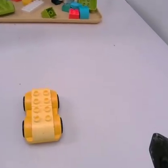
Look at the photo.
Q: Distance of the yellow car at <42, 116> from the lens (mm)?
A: 238 mm
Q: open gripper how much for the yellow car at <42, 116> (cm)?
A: 5.5 cm
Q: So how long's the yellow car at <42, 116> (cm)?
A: 8.7 cm
